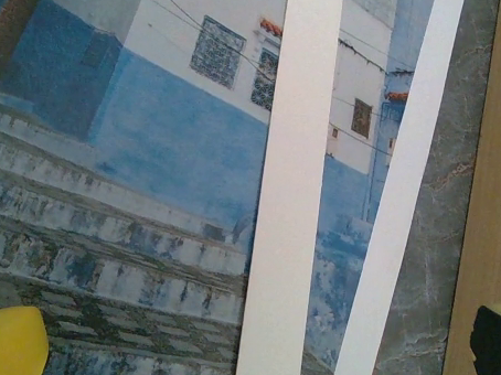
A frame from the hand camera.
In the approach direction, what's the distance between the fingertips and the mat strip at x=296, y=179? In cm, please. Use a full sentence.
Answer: The gripper's remaining advance to be level with the mat strip at x=296, y=179 is 7.3 centimetres.
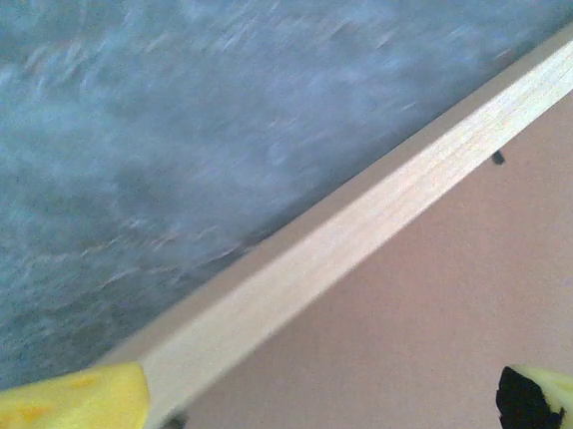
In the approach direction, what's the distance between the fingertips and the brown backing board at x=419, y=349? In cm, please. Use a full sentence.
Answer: The gripper's remaining advance to be level with the brown backing board at x=419, y=349 is 7.2 centimetres.
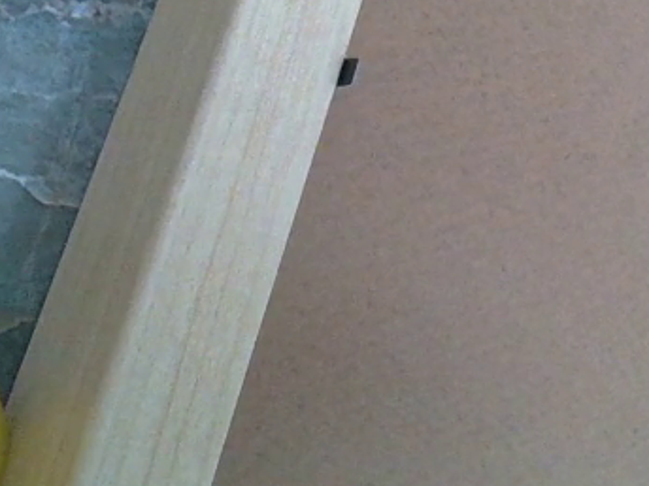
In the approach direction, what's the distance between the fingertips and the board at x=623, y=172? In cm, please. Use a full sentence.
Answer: The gripper's remaining advance to be level with the board at x=623, y=172 is 10.4 centimetres.
